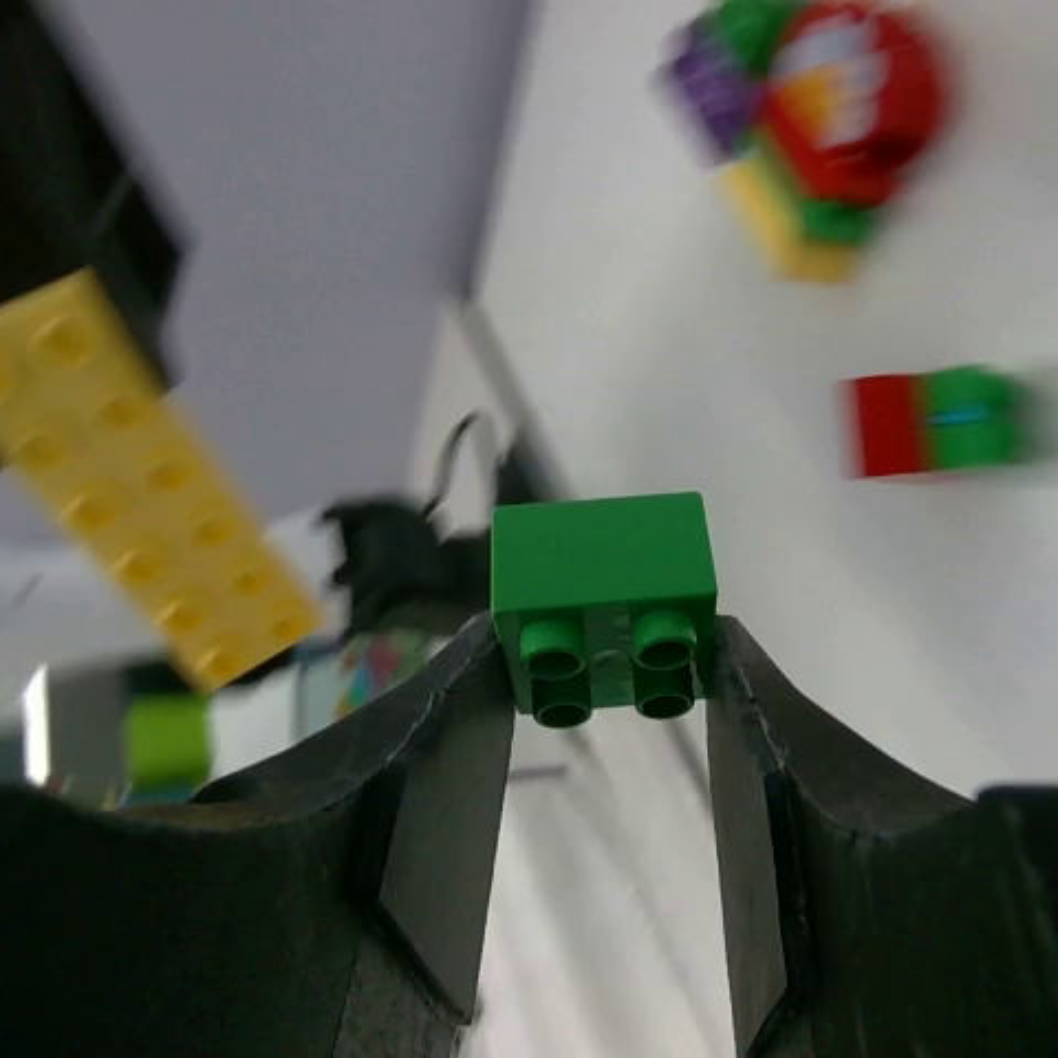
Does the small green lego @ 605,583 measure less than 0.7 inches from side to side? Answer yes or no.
No

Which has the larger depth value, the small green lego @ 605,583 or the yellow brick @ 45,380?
The yellow brick

